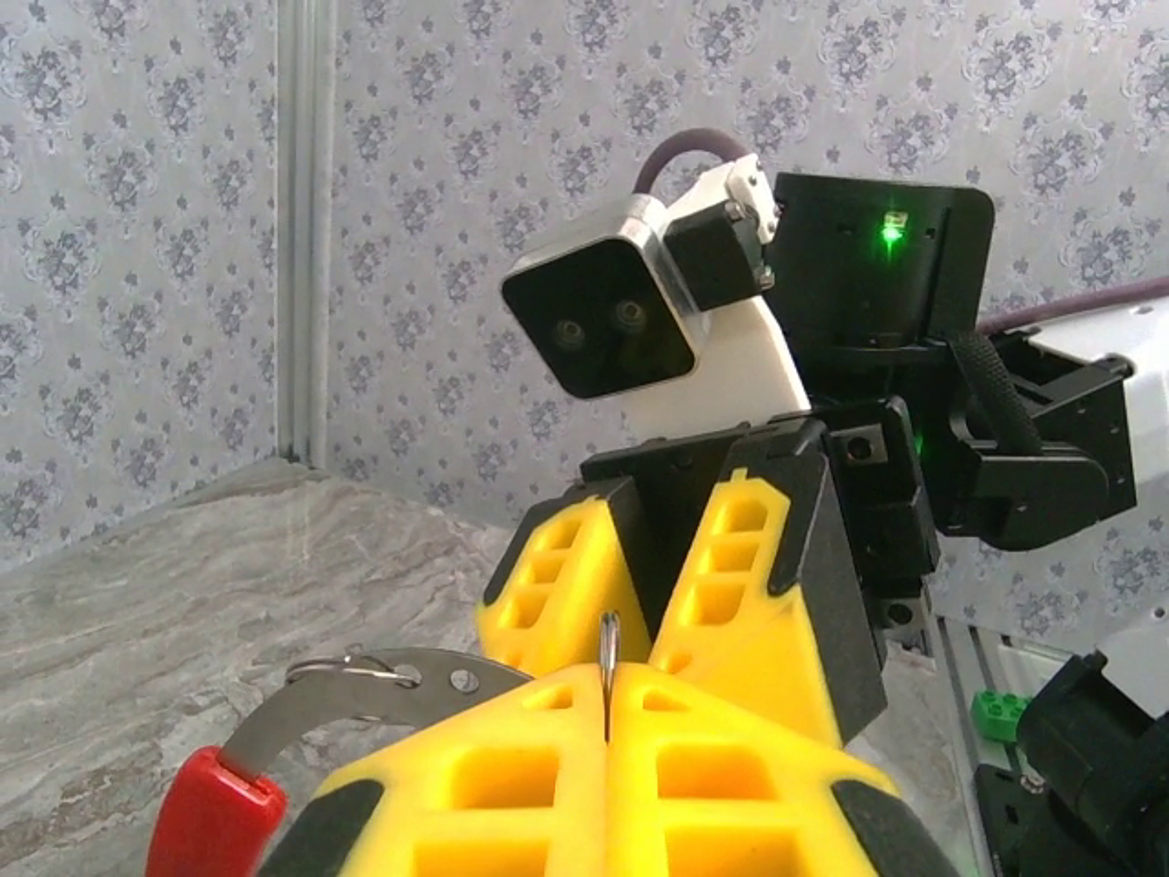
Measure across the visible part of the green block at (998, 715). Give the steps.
True size ≈ 3.6 cm
Endpoints: (993, 740), (1003, 694)
Size in the image = sqrt((1003 - 993)^2 + (740 - 694)^2) = 47 px
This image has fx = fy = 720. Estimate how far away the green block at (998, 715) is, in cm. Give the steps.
Depth = focal length * true size / size in the image = 720 * 3.6 / 47 = 55.1 cm
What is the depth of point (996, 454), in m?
0.241
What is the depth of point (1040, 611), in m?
0.673
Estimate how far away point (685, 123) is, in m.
0.656
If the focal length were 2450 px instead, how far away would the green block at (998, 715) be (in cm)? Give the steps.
Depth = focal length * true size / size in the image = 2450 * 3.6 / 47 = 187.7 cm
